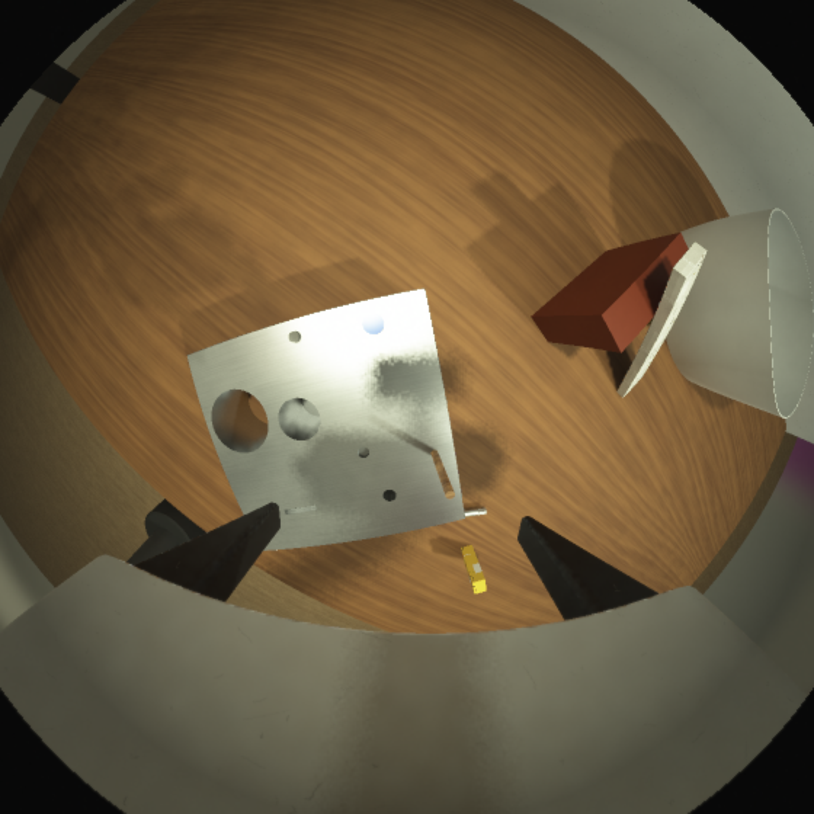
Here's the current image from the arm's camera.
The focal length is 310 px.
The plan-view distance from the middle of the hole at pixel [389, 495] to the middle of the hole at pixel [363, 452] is 4 cm.
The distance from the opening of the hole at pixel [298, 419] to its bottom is 7 cm.
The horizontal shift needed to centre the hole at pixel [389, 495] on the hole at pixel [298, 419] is 9 cm.
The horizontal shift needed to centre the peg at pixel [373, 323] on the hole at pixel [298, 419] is 9 cm.
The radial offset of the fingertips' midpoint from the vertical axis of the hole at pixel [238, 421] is 12 cm.
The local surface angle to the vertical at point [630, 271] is 0 degrees.
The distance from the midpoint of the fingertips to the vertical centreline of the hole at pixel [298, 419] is 7 cm.
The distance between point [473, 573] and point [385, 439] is 20 cm.
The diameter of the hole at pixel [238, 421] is 5 cm.
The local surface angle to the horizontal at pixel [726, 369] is 88 degrees.
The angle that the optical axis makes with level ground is 75 degrees.
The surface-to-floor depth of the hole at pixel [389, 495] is 1 cm.
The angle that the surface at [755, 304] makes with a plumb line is 0 degrees.
